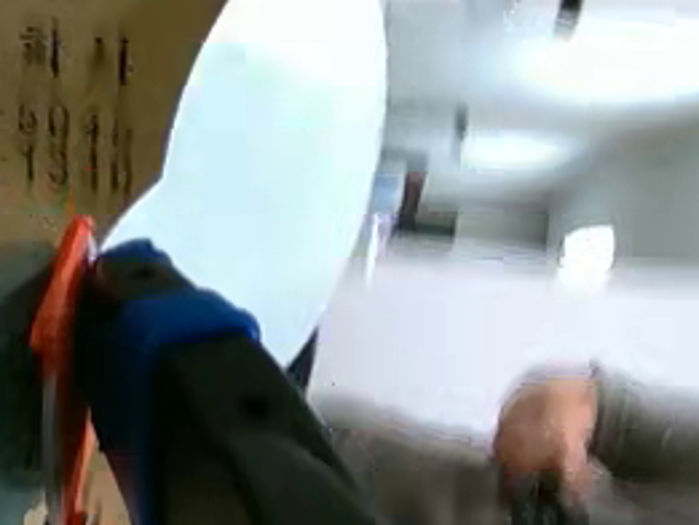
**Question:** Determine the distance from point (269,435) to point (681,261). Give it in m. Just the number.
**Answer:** 2.60

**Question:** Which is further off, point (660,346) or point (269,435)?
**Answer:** point (660,346)

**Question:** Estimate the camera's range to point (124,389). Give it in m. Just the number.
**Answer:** 0.10

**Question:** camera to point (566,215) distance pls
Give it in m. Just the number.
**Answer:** 2.58

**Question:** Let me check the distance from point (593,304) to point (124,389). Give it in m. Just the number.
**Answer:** 2.53

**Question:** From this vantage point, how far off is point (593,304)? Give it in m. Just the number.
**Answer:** 2.56

